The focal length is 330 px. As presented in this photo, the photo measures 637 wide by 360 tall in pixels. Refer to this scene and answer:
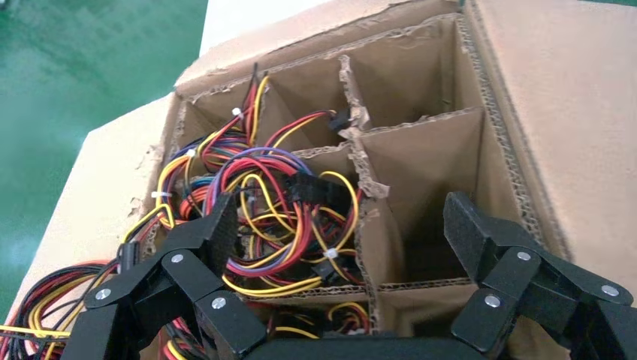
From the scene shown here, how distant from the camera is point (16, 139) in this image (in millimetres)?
2096

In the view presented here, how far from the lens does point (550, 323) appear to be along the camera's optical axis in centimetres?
9.9

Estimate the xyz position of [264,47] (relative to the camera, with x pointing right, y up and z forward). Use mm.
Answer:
(-48, 118, 283)

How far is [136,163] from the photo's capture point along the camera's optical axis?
281 mm

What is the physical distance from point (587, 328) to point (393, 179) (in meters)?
0.180

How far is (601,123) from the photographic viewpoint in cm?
16.4

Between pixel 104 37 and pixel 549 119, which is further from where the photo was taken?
pixel 104 37

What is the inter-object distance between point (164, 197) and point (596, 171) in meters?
0.273

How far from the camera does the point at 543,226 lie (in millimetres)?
153

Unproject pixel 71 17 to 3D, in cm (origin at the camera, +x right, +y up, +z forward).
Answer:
(-197.6, 133.1, 258.5)

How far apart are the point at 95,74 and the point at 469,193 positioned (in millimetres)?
2586

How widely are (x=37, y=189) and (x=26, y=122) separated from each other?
2.102 feet

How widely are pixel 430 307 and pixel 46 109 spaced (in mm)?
2785

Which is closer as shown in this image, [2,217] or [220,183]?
[220,183]

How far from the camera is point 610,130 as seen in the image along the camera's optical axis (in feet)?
0.530

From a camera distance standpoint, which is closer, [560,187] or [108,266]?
[560,187]

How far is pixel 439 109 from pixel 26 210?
2.287 meters

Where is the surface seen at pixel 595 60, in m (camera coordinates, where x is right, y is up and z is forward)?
(0.157, 0.071, 0.185)

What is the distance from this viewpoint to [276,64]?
0.280 m

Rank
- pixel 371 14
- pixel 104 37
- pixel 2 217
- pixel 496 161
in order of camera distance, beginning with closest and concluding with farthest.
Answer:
1. pixel 496 161
2. pixel 371 14
3. pixel 2 217
4. pixel 104 37

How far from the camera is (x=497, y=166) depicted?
0.624ft

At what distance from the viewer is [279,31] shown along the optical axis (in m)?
0.297

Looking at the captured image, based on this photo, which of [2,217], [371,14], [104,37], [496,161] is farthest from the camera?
[104,37]
